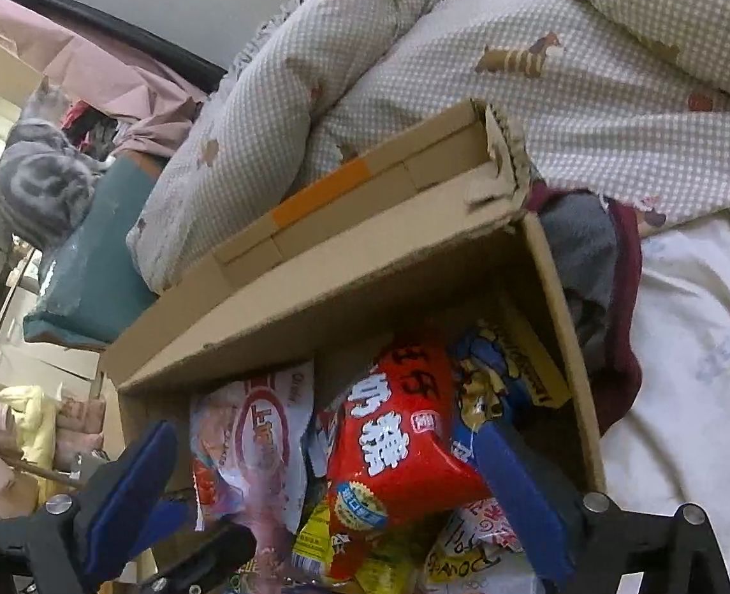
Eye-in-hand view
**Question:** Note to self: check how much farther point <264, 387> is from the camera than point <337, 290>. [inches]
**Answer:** approximately 4.0 inches

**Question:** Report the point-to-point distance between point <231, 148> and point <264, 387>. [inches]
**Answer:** approximately 9.5 inches

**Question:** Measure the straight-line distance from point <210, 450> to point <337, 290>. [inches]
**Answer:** approximately 5.9 inches

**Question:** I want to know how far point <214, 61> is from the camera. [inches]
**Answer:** approximately 45.4 inches

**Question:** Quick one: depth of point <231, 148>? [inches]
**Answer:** approximately 14.0 inches

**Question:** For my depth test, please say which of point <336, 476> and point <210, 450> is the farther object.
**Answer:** point <210, 450>

